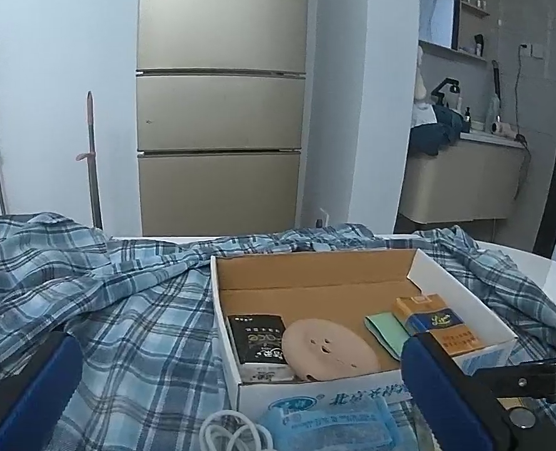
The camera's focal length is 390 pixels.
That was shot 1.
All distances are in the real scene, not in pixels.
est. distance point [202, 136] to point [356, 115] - 60.3cm
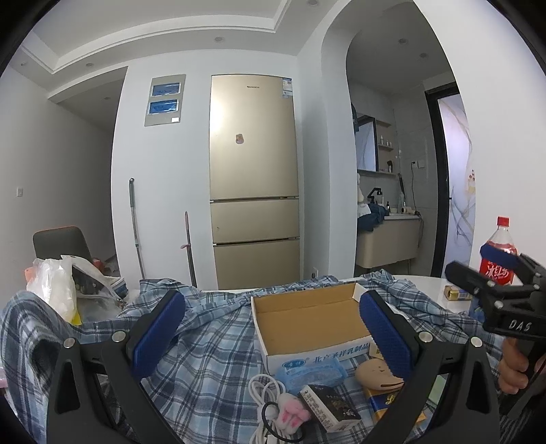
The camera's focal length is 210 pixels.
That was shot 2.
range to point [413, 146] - 176.9cm
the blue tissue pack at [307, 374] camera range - 20.6cm
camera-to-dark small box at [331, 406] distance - 14.5cm
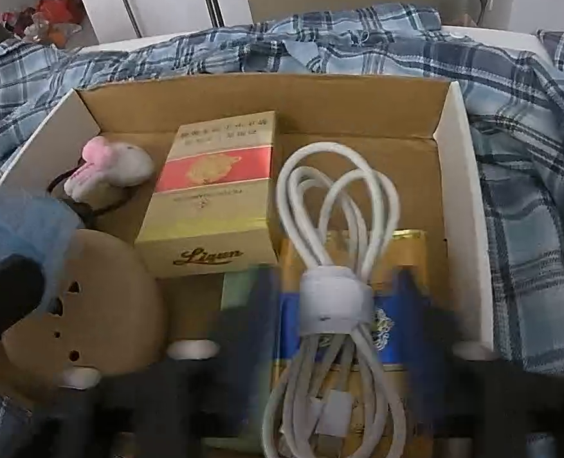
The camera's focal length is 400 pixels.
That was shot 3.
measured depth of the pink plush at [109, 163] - 19.6cm
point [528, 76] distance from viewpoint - 17.7cm
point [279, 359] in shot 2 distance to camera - 23.1cm
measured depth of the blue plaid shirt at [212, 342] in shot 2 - 30.3cm
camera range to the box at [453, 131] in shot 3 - 16.2cm
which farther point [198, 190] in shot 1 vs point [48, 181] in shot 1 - point [48, 181] in shot 1
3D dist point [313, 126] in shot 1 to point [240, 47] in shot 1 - 73.7cm
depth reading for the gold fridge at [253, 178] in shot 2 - 117.2cm
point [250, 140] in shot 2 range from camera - 113.5cm
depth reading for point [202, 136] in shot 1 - 113.7cm
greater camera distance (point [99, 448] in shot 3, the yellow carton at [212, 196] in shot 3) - the yellow carton at [212, 196] in shot 3
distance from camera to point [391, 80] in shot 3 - 18.1cm
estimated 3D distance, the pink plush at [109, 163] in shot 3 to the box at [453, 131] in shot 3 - 17.4cm
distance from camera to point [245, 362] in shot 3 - 8.5cm
